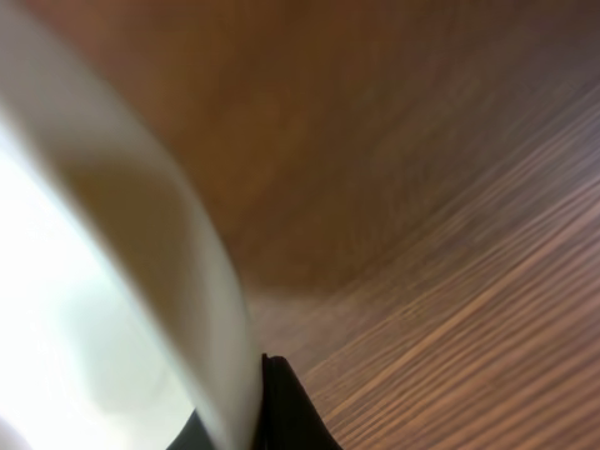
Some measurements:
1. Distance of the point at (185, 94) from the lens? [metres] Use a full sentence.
As far as I can tell, the point at (185, 94) is 0.228 m from the camera.
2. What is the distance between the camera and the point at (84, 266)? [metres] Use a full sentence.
The camera is separated from the point at (84, 266) by 0.118 m.
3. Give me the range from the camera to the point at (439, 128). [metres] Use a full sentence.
The picture puts the point at (439, 128) at a depth of 0.208 m.
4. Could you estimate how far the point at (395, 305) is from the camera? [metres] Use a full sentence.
Along the camera's viewing axis, the point at (395, 305) is 0.226 m out.
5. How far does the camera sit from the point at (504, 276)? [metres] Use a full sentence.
The camera is separated from the point at (504, 276) by 0.214 m.
